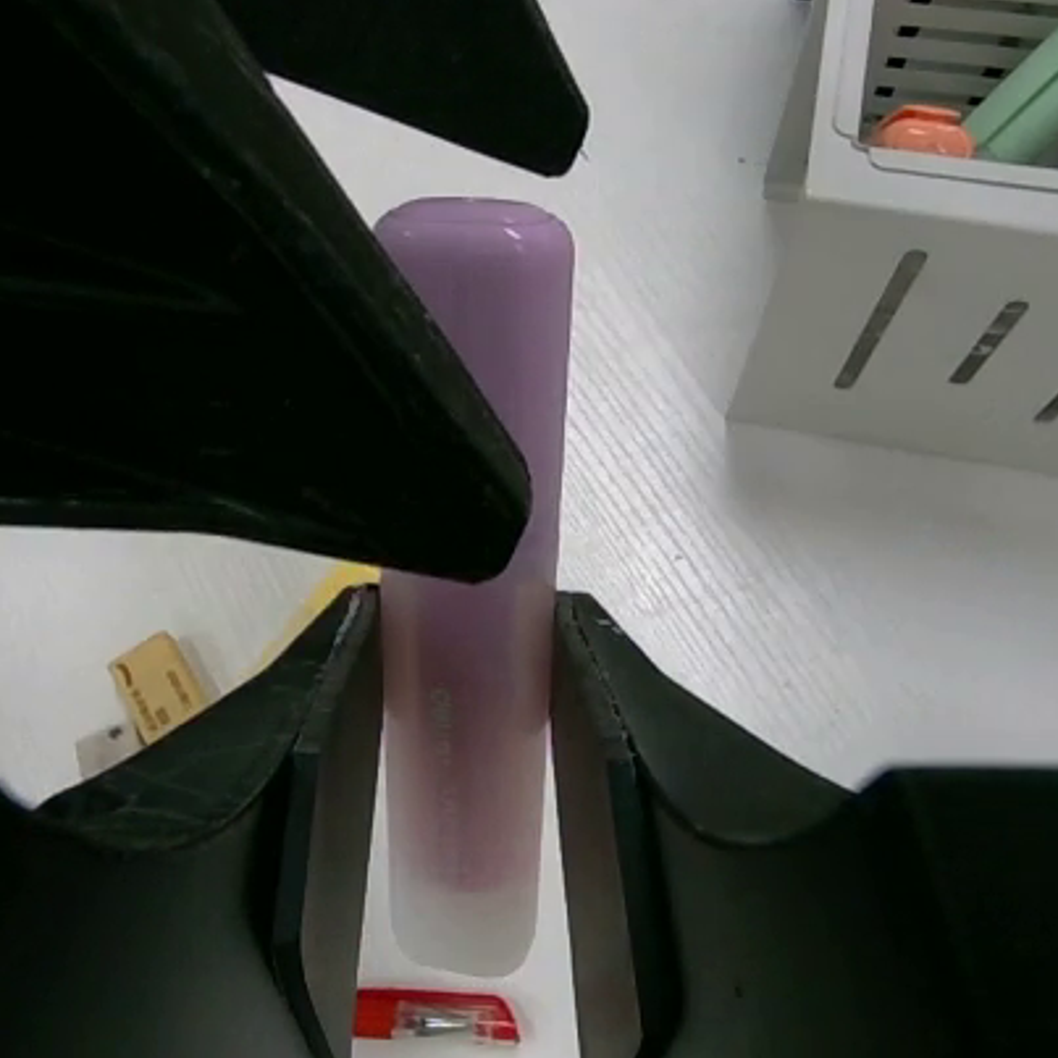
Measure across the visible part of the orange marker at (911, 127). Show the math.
True size ≈ 2.1 cm
Edges: (880, 123), (966, 135)
Size in the image = √((966 − 880)² + (135 − 123)²) = 87 px
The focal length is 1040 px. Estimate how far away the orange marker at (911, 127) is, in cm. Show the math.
Distance = focal length × true size / size in the image = 1040 × 2.1 / 87 = 25.1 cm
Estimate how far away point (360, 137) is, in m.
0.433
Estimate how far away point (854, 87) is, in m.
0.262
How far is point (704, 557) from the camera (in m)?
0.349
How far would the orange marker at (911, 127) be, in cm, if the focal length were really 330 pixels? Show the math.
Distance = focal length × true size / size in the image = 330 × 2.1 / 87 = 8.0 cm
